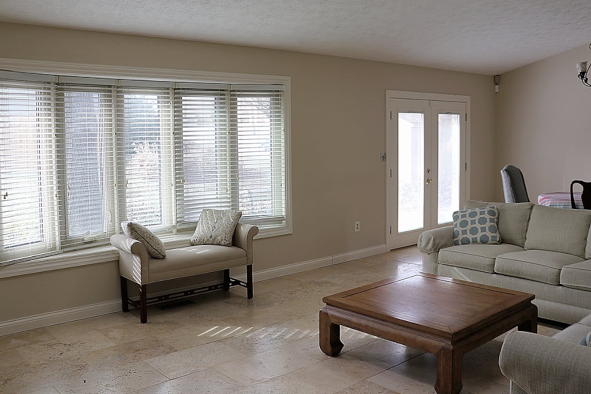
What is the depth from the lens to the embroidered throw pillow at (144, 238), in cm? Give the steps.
Opposite edges: (123, 221), (165, 257)
Physical size across the view ~ 43.4 cm
Size in the image = sqrt((165 - 123)**2 + (257 - 221)**2) = 55 px
Focal length ~ 540 px
Distance = focal length * physical size / size in the image = 540 * 43.4 / 55 = 426.1 cm
